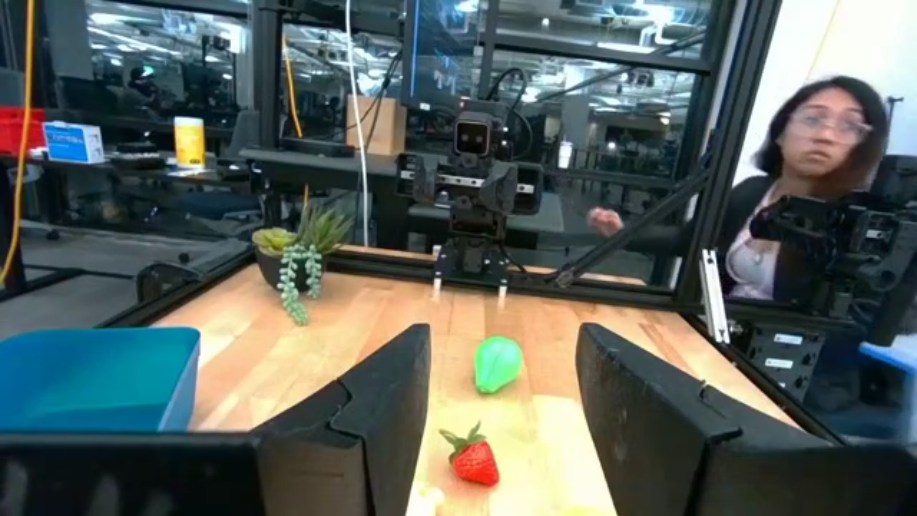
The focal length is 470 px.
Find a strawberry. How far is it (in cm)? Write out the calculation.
Location: (473, 460)
Opposite edges: (452, 462), (490, 449)
Size in pixels = √((490 - 452)² + (462 - 449)²) = 40 px
Actual size ≈ 3.0 cm
Depth = focal length × actual size / size in pixels = 470 × 3.0 / 40 = 35.2 cm
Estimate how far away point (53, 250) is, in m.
2.972
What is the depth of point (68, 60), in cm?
298.0
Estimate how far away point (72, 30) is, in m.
2.951
